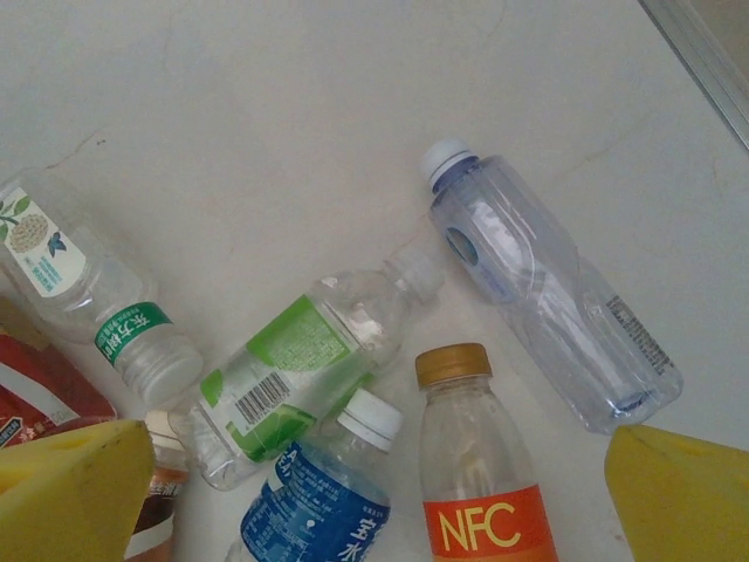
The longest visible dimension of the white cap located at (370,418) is 2.9 centimetres.
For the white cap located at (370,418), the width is 2.1 centimetres.
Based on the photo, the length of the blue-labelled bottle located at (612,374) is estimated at 17.9 centimetres.
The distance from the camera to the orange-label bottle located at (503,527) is 19.9 centimetres.
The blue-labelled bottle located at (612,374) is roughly 5.0 centimetres across.
